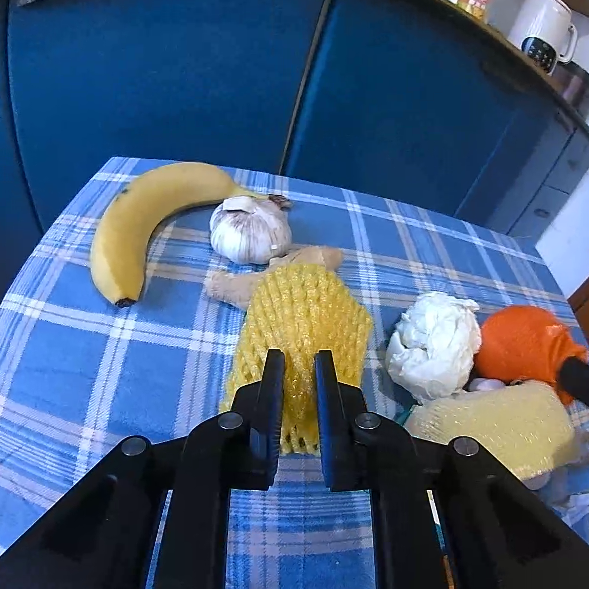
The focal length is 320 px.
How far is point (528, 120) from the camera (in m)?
0.521
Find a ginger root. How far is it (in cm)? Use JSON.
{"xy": [233, 289], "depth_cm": 17.7}
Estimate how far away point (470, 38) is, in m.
0.340
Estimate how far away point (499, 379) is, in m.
0.154
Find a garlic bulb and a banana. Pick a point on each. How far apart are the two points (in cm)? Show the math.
Garlic bulb: at (248, 229), depth ≈ 19.4 cm
Banana: at (162, 191), depth ≈ 20.2 cm
Offset in the image plane ≈ 7.2 cm
Depth offset = 20.2 - 19.4 = 0.8 cm
Distance = √(offset in the image plane² + depth offset²) = √(7.2² + 0.8²) = 7.2 cm
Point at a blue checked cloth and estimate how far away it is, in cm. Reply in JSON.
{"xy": [68, 374], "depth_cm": 12.9}
